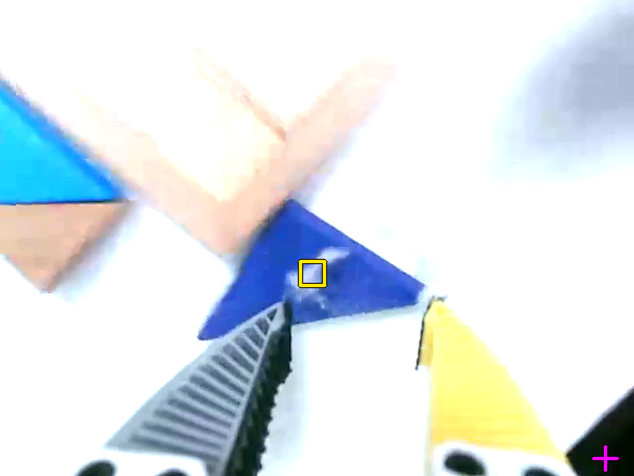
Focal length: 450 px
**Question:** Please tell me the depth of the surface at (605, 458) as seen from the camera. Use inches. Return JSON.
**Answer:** {"result_in": 6.1}

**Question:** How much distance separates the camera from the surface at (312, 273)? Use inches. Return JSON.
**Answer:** {"result_in": 4.9}

